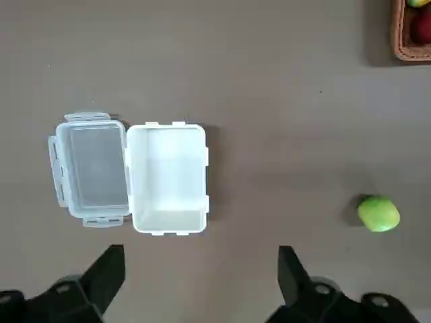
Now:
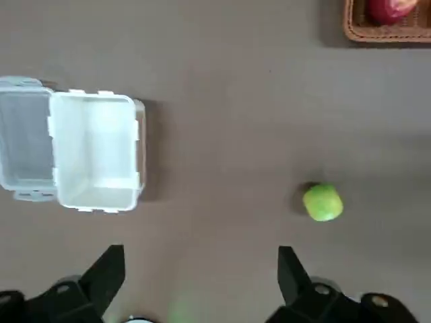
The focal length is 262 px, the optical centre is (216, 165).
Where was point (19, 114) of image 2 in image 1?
[87, 146]
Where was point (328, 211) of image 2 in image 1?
[386, 221]
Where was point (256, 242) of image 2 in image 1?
[312, 256]
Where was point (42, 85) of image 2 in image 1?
[111, 118]
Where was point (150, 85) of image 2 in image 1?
[209, 112]
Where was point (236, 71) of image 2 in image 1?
[289, 95]
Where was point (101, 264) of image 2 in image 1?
on the gripper
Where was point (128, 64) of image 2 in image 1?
[188, 94]
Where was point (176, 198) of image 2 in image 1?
[234, 217]
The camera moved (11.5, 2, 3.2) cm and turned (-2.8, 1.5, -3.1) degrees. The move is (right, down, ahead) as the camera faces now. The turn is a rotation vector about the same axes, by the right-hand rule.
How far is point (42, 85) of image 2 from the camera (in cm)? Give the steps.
Match in image 1: (111, 118)
Lens distortion: small
Corrected for the turn = (111, 118) rotated by (2.8, -1.5, 3.1) degrees = (105, 98)
Disparity in x = 105 − 42 = 63 px
Pixels from centre = 105 − 216 = -111 px
Depth = (focal length × move right − pixels from centre × move ahead) / disparity = (262 × 11.5 − (-111) × 3.2) / 63 = (3013 − (-355.2)) / 63 = 3368.2 / 63 = 53.5 cm
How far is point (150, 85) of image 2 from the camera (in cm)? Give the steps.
Match in image 1: (209, 112)
Lens distortion: small
Corrected for the turn = (209, 112) rotated by (2.8, -1.5, 3.1) degrees = (205, 98)
Disparity in x = 205 − 150 = 55 px
Pixels from centre = 205 − 216 = -11 px
Depth = (focal length × move right − pixels from centre × move ahead) / disparity = (262 × 11.5 − (-11) × 3.2) / 55 = (3013 − (-35.2)) / 55 = 3048.2 / 55 = 55.4 cm
